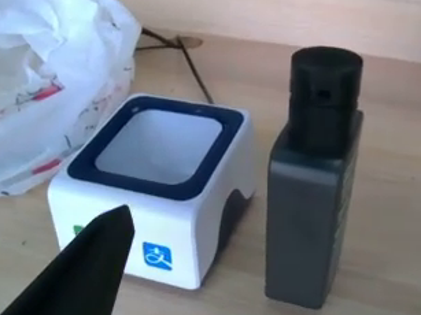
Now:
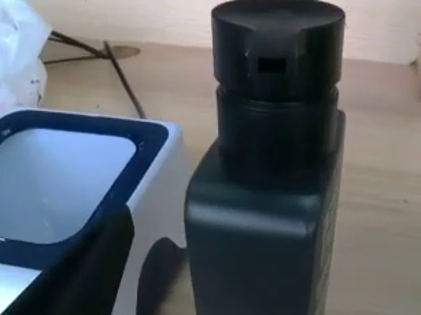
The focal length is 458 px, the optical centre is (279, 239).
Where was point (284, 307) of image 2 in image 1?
[319, 225]
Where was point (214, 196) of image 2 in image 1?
[286, 157]
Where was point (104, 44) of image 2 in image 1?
[176, 36]
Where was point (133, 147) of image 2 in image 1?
[220, 126]
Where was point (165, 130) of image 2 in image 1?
[241, 116]
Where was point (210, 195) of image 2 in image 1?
[283, 156]
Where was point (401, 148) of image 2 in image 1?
[415, 136]
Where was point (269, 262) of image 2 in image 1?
[313, 196]
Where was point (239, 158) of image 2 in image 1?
[300, 137]
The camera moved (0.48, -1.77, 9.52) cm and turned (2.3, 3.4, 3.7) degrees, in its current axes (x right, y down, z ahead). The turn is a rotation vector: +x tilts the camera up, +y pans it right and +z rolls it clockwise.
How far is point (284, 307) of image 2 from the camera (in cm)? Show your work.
Same point in image 1: (319, 225)
Lens distortion: small
With the camera's turn undone = (319, 225) rotated by (-2.3, -3.4, -3.7) degrees = (291, 242)
Disparity in y = 242 - 307 = -65 px
Pixels from centre = 242 - 239 = 3 px
Depth = (focal length × move down - pixels from centre × move ahead) / disparity = (458 × (-1.77) - 3 × 9.52) / (-65) = (-810.66 - 28.56) / (-65) = -839.22 / (-65) = 12.9 cm
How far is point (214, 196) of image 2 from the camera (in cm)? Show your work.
Same point in image 1: (286, 157)
Lens distortion: small
With the camera's turn undone = (286, 157) rotated by (-2.3, -3.4, -3.7) degrees = (254, 176)
Disparity in x = 254 - 214 = 40 px
Pixels from centre = 254 - 279 = -25 px
Depth = (focal length × move right - pixels from centre × move ahead) / disparity = (458 × 0.48 - (-25) × 9.52) / 40 = (219.84 - (-238)) / 40 = 457.84 / 40 = 11.4 cm
